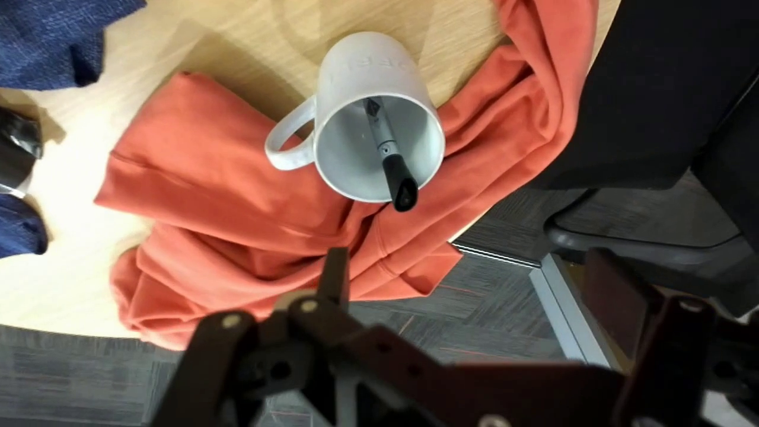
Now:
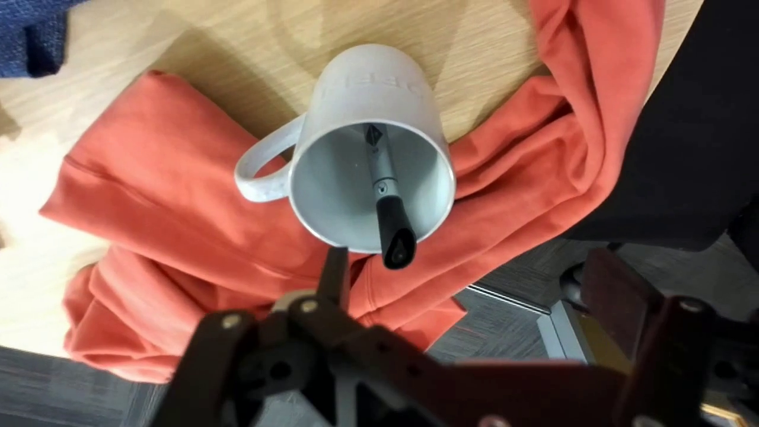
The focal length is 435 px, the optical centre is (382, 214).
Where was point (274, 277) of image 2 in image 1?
[300, 236]
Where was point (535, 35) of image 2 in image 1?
[497, 11]
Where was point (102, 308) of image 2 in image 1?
[151, 280]
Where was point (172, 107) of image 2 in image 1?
[202, 100]
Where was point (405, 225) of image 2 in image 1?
[408, 176]
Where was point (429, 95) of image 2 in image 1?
[415, 70]
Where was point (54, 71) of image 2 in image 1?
[95, 80]
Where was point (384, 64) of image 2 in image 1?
[377, 48]
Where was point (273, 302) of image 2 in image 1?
[299, 259]
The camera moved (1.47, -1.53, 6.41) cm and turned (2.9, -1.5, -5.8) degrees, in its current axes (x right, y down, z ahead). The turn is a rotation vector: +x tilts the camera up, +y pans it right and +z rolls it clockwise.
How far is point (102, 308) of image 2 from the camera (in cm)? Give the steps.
In image 1: (151, 280)
Lens distortion: small
With the camera's turn undone = (151, 280) rotated by (-2.9, 1.5, 5.8) degrees = (157, 279)
Disparity in x = 157 - 102 = 55 px
Pixels from centre = 157 - 382 = -225 px
Depth = (focal length * move right - pixels from centre * move ahead) / disparity = (435 * 1.47 - (-225) * 6.41) / 55 = (639.45 - (-1442.25)) / 55 = 2081.7 / 55 = 37.8 cm
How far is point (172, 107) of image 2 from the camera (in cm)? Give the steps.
In image 1: (202, 100)
Lens distortion: small
With the camera's turn undone = (202, 100) rotated by (-2.9, 1.5, 5.8) degrees = (228, 108)
Disparity in x = 228 - 172 = 56 px
Pixels from centre = 228 - 382 = -154 px
Depth = (focal length * move right - pixels from centre * move ahead) / disparity = (435 * 1.47 - (-154) * 6.41) / 56 = (639.45 - (-987.14)) / 56 = 1626.59 / 56 = 29.0 cm
